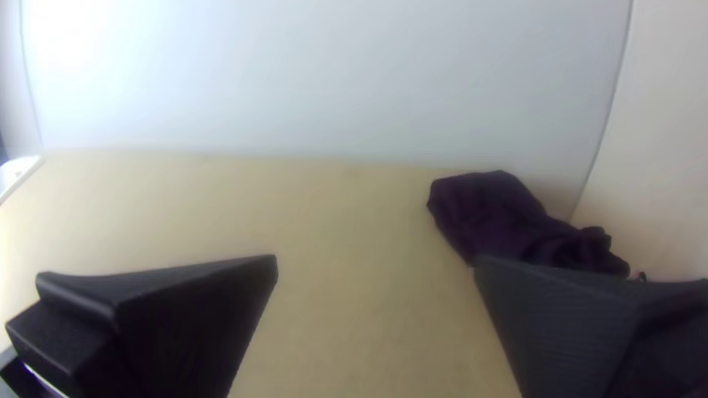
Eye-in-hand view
[request] Tell me which of the surface at [322, 336] and the surface at [115, 108] sits nearer to the lens.
A. the surface at [115, 108] B. the surface at [322, 336]
[reply] B. the surface at [322, 336]
[request] Say whether the surface at [352, 348] sits closer to the lens than the surface at [305, 175] does.
A. No B. Yes
[reply] B. Yes
[request] Is distance camera to the surface at [592, 94] smaller than 25 cm?
A. No B. Yes
[reply] A. No
[request] Depth to the surface at [310, 103], please.
A. 91 cm B. 129 cm C. 64 cm
[reply] C. 64 cm
[request] Compute the depth of the surface at [581, 105] in camera coordinates.
A. 85 cm B. 59 cm C. 123 cm D. 178 cm
[reply] B. 59 cm
[request] If I drew a straight line from the surface at [592, 94] to the surface at [322, 336], how long would it be?
A. 10 cm B. 20 cm C. 39 cm D. 75 cm
[reply] D. 75 cm
[request] distance the surface at [310, 103] and the surface at [352, 348]
A. 100 cm B. 49 cm
[reply] B. 49 cm
